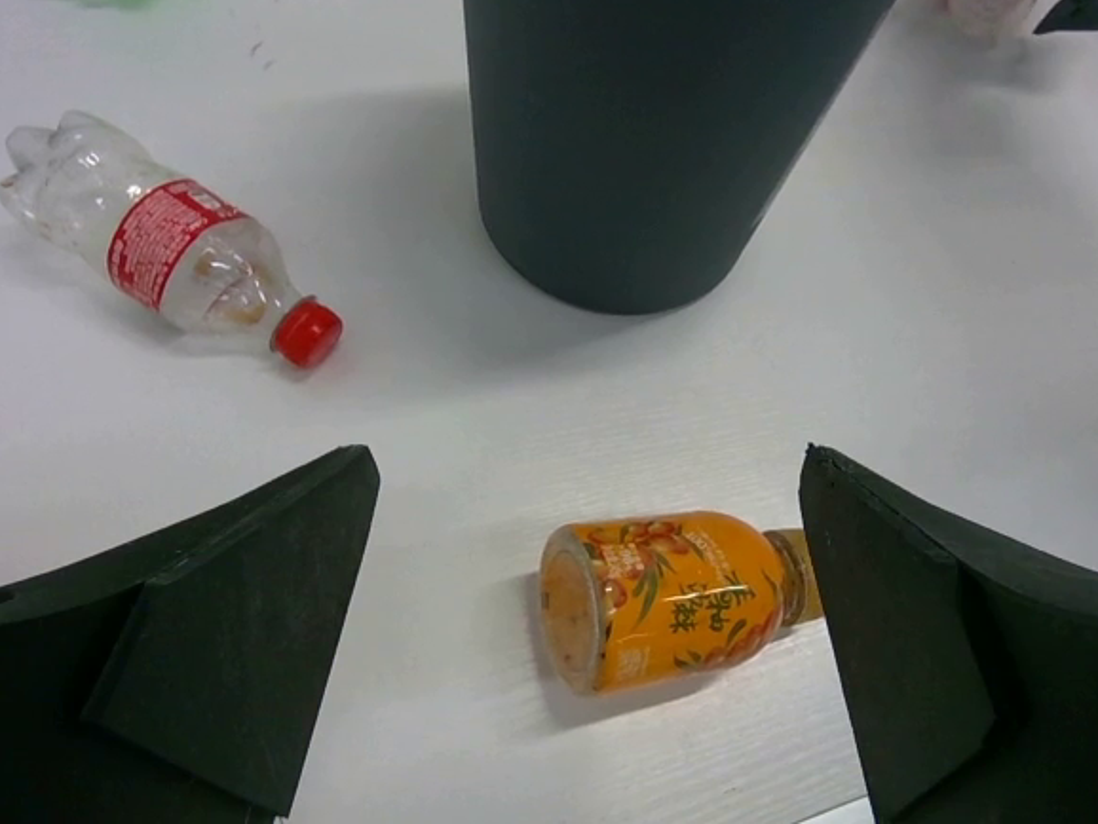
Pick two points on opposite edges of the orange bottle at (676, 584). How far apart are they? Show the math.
Actual size ≈ 5.9 cm
Edges: (664, 514), (692, 673)
Size in the image = √((692 - 664)² + (673 - 514)²) = 161 px
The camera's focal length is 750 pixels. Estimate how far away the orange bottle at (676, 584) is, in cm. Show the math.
Distance from the camera = focal length × actual size / size in the image = 750 × 5.9 / 161 = 27.5 cm
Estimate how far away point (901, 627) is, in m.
0.099
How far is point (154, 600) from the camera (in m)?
0.079
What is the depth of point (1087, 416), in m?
0.409
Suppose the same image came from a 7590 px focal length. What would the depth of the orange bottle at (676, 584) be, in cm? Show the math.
Distance from the camera = focal length × actual size / size in the image = 7590 × 5.9 / 161 = 278.1 cm
